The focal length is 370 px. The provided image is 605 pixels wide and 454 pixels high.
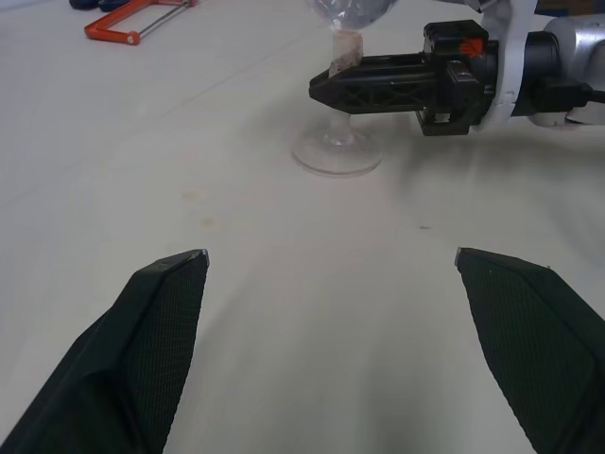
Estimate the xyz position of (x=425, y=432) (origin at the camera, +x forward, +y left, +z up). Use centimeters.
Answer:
(13.9, -4.5, -7.6)

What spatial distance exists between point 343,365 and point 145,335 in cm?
11.0

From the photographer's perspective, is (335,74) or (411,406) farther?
(335,74)

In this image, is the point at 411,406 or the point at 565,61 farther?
the point at 565,61

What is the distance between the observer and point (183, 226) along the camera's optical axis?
214 mm

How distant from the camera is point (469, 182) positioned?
254 mm

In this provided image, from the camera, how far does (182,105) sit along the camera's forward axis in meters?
0.32

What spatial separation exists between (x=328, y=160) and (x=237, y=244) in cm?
9.7

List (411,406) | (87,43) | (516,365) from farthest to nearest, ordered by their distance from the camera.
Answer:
1. (87,43)
2. (411,406)
3. (516,365)

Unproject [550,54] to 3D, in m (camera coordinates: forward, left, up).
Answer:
(0.204, -0.135, 0.096)

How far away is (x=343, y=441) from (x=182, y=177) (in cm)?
18.1

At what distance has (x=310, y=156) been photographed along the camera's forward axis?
26.6 centimetres

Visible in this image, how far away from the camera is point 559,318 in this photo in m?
0.07

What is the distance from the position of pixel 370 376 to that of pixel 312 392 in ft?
0.08

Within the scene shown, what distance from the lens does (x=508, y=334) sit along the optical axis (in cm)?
8.1

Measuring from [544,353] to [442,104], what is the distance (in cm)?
17.8

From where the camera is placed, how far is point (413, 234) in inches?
8.52

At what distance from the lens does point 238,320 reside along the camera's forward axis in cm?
17.3

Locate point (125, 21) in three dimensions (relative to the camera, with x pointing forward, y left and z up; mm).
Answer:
(472, 227, 265)

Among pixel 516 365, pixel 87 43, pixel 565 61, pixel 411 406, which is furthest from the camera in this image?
pixel 87 43

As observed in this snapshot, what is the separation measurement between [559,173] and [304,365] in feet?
0.75

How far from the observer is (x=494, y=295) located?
87 mm

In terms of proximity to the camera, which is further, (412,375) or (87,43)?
(87,43)
